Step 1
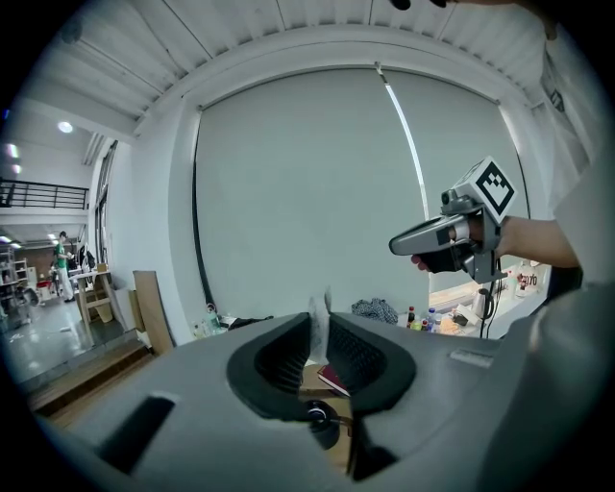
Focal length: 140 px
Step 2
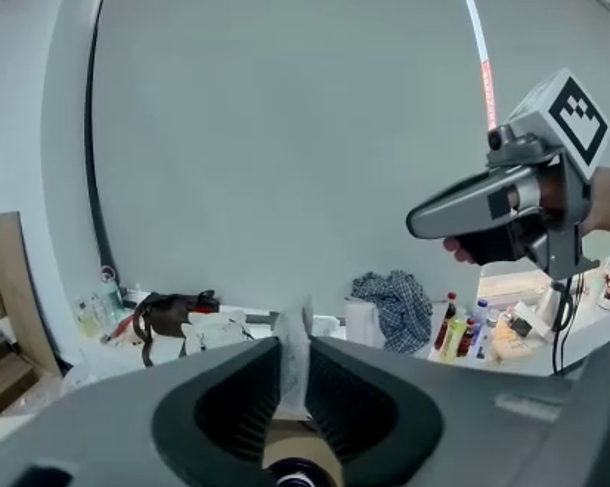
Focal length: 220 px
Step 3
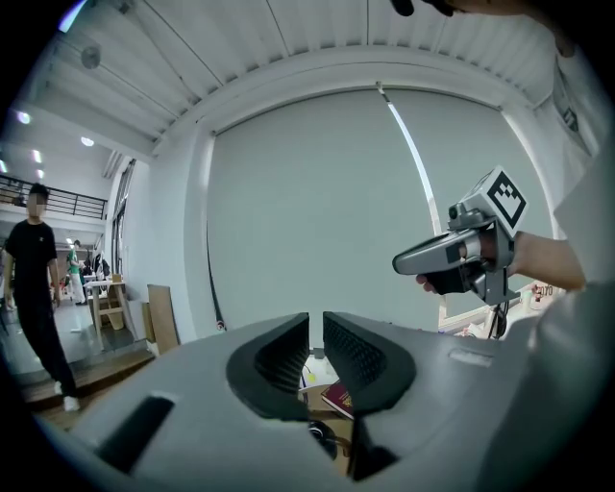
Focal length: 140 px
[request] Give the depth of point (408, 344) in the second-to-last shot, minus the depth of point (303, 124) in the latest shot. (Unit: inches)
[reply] -12.4
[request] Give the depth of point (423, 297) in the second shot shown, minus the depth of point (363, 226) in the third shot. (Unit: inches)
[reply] -7.9
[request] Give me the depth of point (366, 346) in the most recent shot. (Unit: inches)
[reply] 2.4
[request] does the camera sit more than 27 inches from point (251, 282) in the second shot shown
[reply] Yes.
